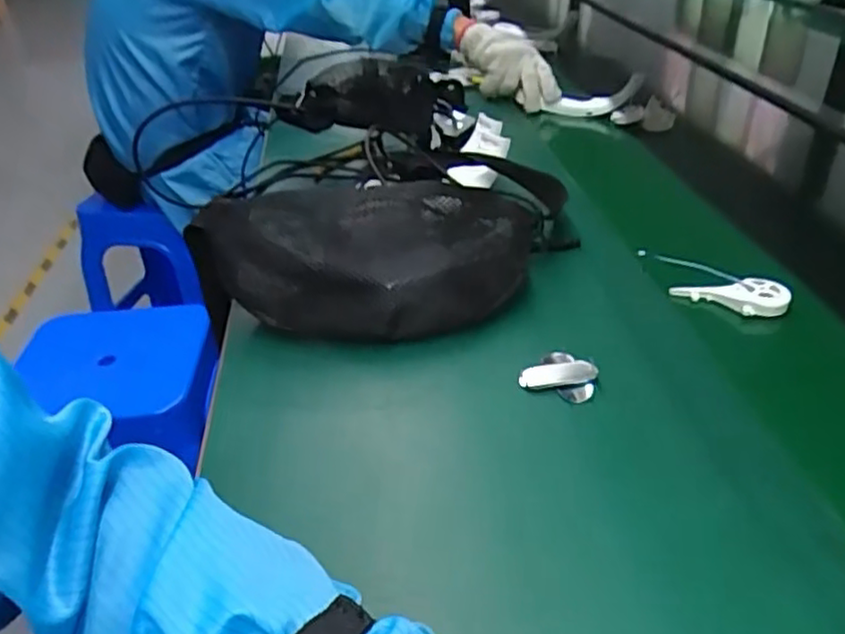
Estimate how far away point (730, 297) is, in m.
0.603
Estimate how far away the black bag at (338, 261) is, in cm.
63.2
